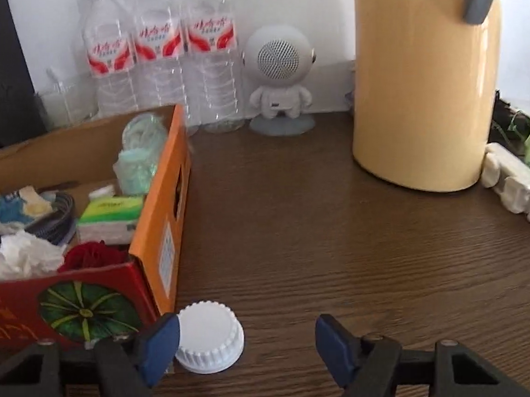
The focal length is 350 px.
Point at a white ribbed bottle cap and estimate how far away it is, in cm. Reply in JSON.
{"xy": [212, 334], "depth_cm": 17.6}
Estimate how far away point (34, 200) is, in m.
0.286
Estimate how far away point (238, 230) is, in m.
0.268
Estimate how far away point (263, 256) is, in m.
0.242
